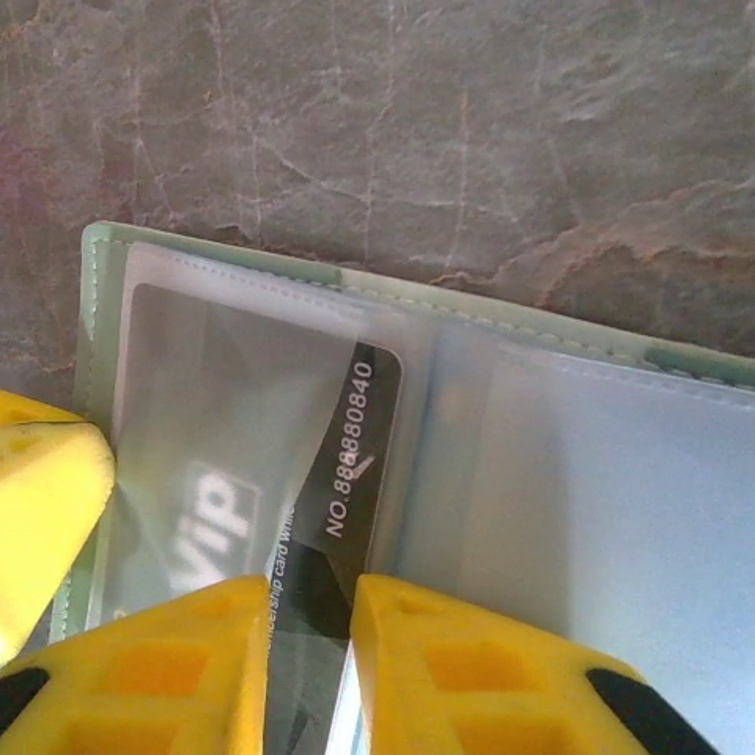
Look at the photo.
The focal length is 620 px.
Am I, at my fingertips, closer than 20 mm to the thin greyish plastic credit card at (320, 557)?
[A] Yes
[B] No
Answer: A
